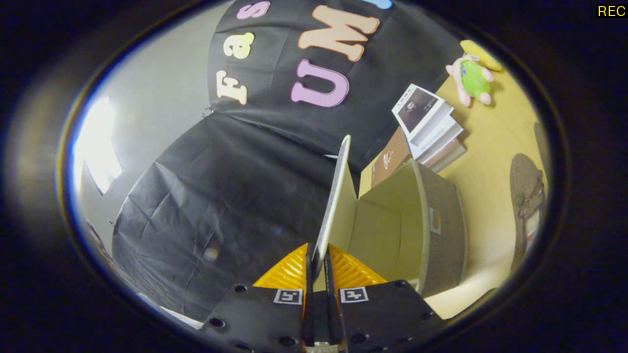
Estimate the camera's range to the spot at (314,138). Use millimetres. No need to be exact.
1112
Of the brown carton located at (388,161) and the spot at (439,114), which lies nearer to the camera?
spot at (439,114)
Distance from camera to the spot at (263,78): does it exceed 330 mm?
Yes.
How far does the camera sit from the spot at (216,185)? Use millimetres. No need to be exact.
786
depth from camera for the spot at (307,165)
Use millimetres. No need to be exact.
1037
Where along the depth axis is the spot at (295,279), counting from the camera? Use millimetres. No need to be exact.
81
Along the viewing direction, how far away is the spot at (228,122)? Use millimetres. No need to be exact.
1071
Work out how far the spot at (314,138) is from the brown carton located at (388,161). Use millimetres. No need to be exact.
685
